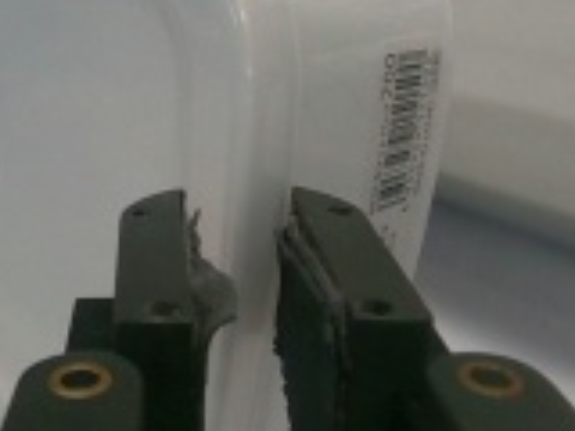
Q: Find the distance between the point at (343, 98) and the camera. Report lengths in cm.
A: 12.1 cm
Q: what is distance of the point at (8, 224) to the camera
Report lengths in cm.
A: 16.2 cm
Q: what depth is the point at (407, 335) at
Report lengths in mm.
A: 76 mm
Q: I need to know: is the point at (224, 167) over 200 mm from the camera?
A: no
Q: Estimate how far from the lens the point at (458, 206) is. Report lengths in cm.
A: 27.3 cm
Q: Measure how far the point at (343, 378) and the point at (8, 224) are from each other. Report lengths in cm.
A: 10.8 cm
